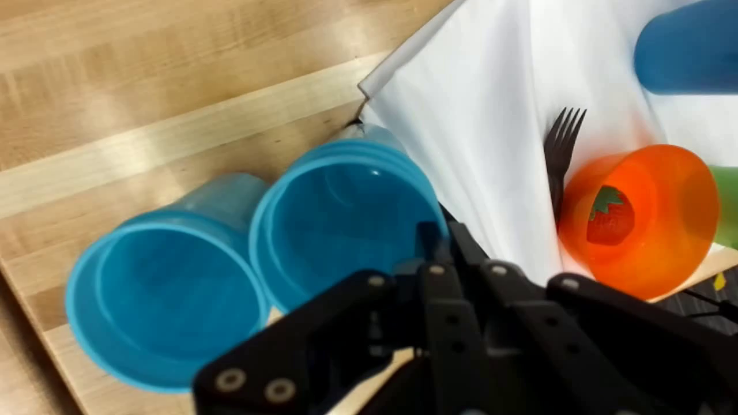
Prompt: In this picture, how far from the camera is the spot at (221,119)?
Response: about 11.0 inches

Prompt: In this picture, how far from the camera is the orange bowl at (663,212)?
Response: about 14.2 inches

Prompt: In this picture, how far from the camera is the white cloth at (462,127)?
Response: about 12.3 inches

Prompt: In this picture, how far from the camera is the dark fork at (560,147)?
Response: about 13.3 inches

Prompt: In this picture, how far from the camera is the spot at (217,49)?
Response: about 10.7 inches

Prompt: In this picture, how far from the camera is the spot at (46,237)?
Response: about 10.6 inches

